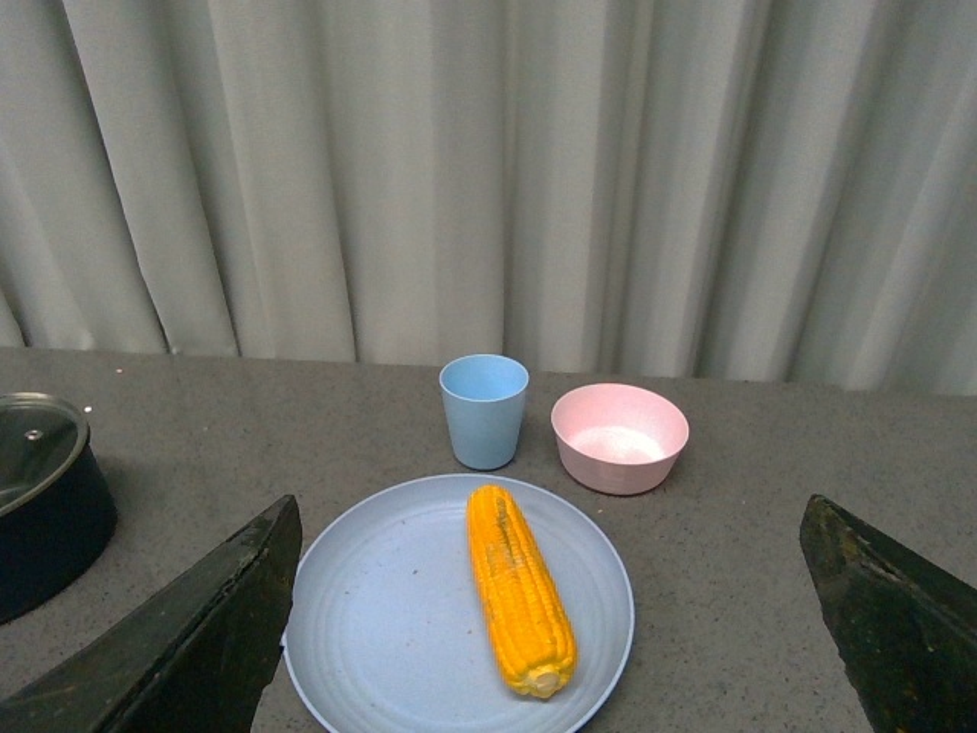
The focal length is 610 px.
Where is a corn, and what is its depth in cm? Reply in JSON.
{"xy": [530, 632], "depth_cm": 34.8}
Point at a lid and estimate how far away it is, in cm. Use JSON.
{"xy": [41, 428], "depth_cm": 49.5}
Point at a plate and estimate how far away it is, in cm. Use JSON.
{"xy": [388, 652], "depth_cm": 38.8}
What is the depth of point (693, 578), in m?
0.45
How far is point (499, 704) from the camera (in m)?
0.36
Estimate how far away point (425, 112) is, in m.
0.56
